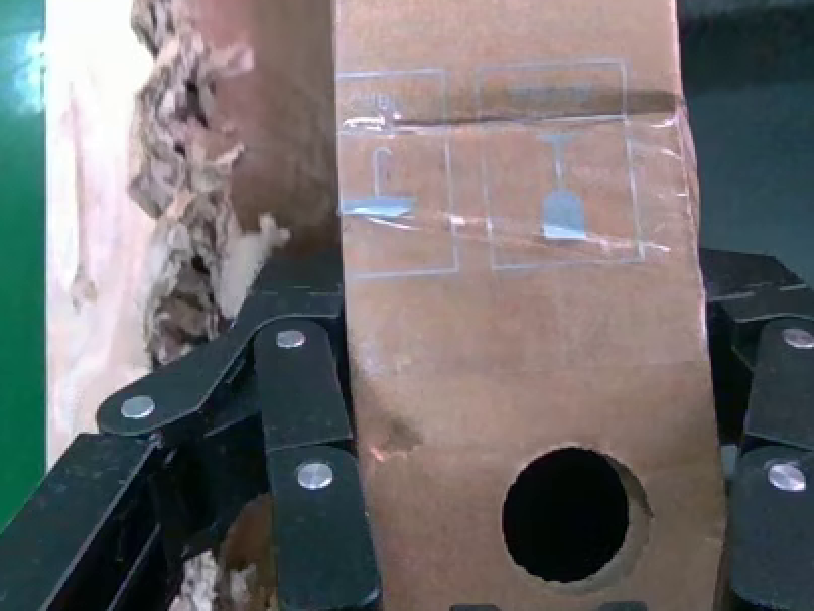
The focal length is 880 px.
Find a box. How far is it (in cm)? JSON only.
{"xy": [524, 309], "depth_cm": 12.9}
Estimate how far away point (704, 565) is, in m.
0.124
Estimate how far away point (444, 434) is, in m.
0.127
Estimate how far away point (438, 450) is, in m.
0.127
